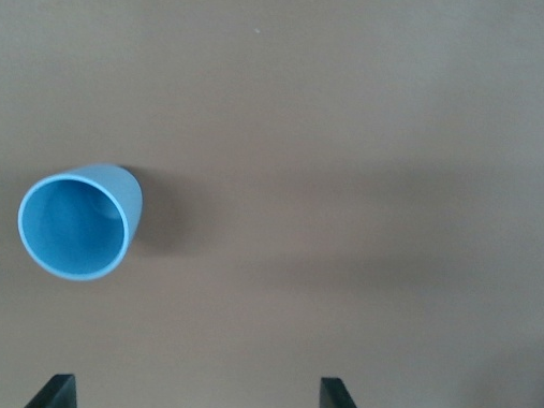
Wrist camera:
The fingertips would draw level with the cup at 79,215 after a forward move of 22.1 cm.
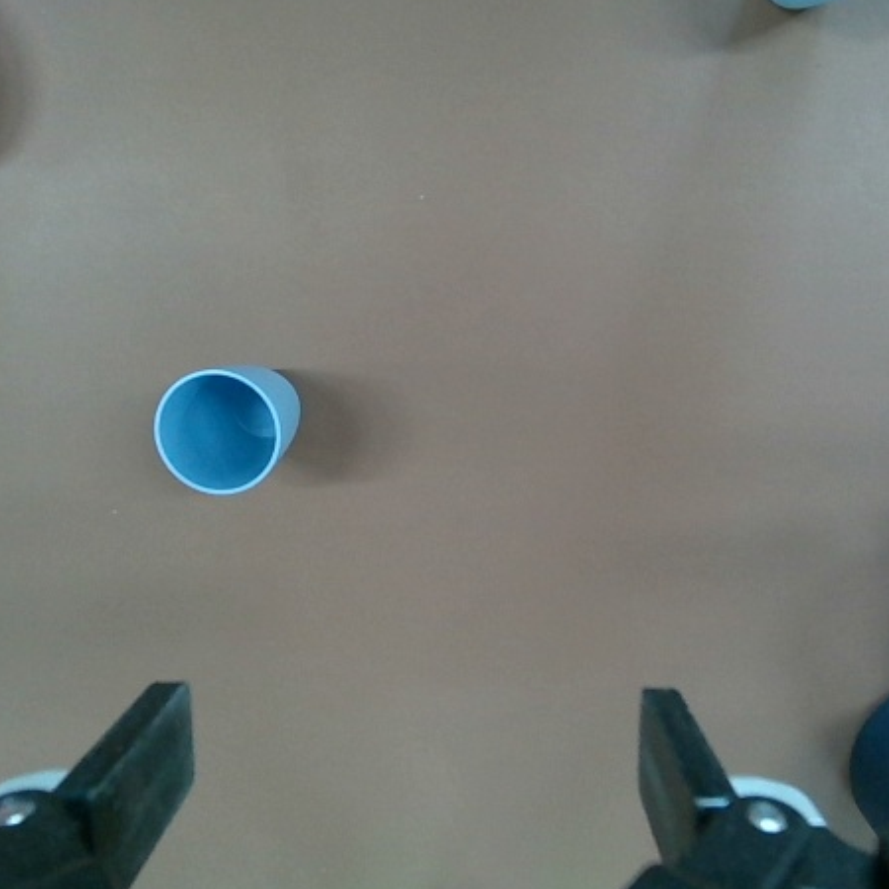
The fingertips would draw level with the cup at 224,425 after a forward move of 39.9 cm.
